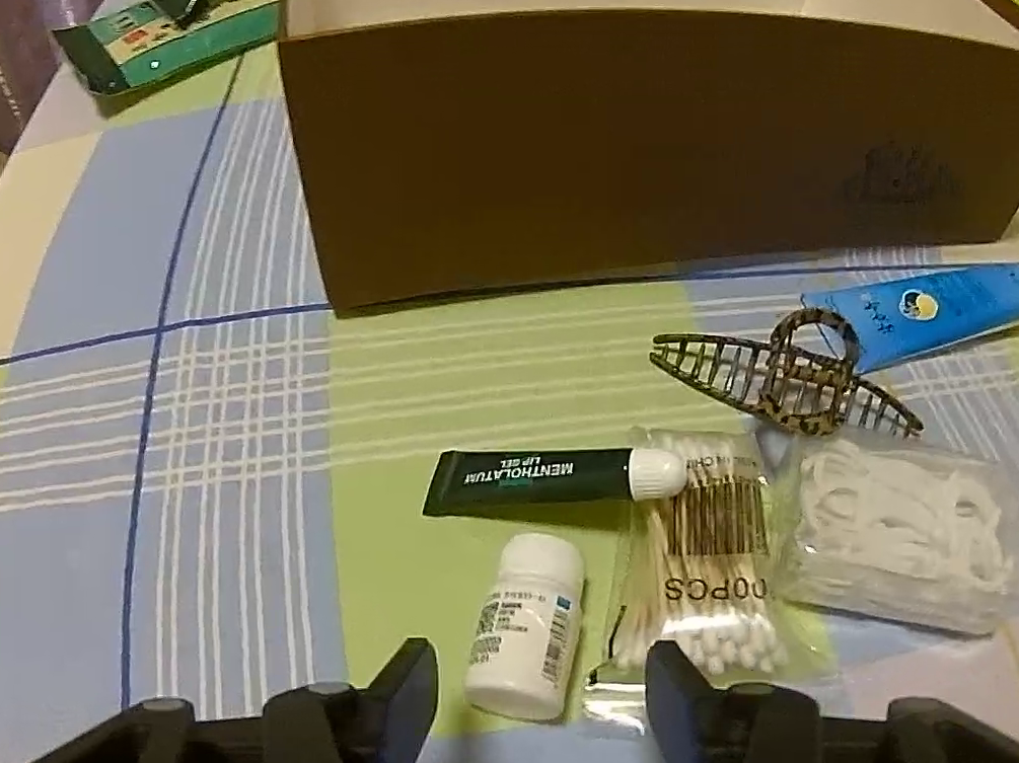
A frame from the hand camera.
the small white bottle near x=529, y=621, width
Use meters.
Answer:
About 0.027 meters.
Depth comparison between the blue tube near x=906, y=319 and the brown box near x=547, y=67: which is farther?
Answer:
Probably the blue tube.
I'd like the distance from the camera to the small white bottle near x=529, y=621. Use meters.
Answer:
Roughly 0.197 meters from the viewpoint.
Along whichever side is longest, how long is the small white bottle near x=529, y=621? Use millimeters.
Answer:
Somewhere around 52 millimeters.
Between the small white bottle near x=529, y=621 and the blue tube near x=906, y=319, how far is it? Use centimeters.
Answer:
My estimate is 21.6 centimeters.
